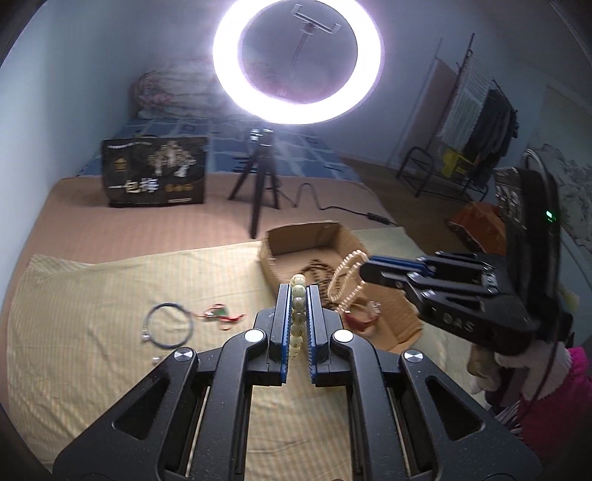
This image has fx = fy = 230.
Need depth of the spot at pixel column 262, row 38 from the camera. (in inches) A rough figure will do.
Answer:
10
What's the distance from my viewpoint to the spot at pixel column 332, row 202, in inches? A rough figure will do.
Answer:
24
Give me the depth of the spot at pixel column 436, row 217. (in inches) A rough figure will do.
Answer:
63
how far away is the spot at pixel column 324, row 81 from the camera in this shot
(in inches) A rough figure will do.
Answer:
12
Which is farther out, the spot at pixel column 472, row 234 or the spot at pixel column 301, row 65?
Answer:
spot at pixel column 472, row 234
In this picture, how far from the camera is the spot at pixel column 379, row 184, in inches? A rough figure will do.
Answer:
67
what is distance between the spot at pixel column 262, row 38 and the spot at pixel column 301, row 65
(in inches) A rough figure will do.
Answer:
3
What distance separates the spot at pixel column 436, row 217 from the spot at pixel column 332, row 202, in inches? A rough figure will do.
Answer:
56
